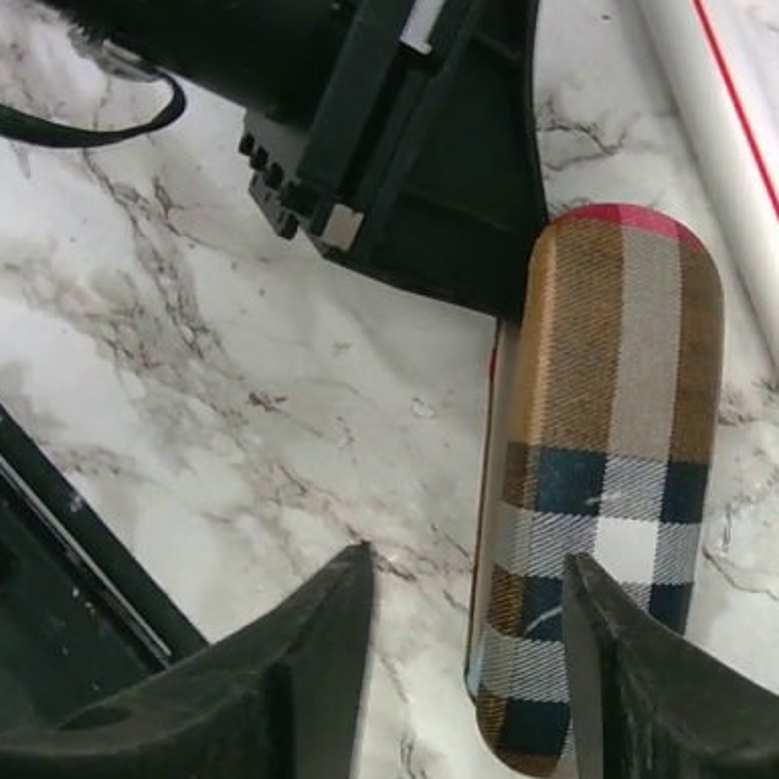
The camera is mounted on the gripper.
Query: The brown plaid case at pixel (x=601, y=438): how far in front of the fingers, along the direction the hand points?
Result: around 57 millimeters
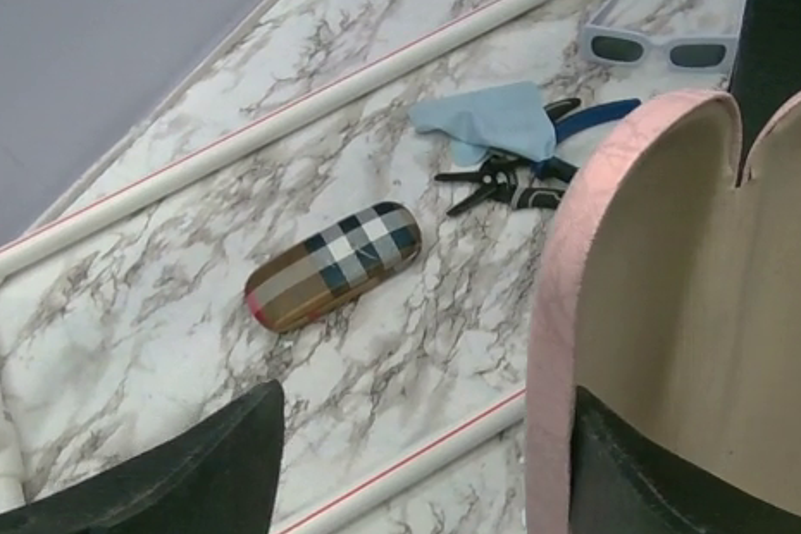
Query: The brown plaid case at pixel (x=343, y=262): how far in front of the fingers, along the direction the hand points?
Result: around 315 millimeters
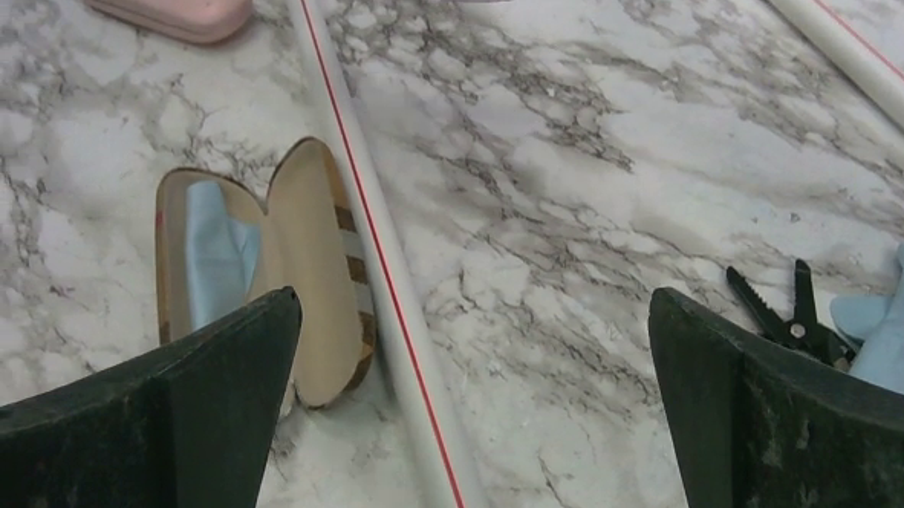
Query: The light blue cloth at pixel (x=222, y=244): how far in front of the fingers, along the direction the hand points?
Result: around 125 millimeters
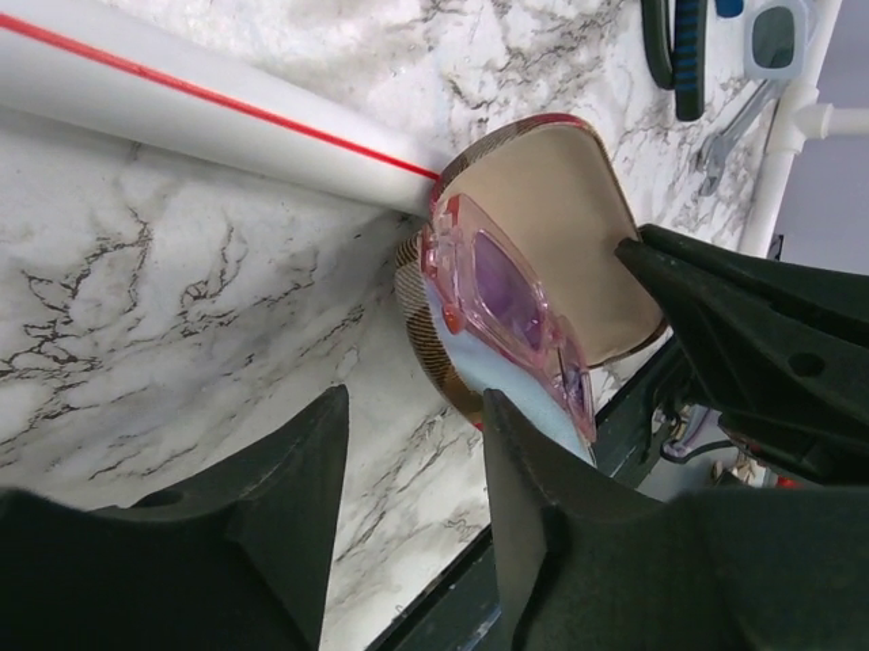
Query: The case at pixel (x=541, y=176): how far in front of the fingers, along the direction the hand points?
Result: around 74 millimeters
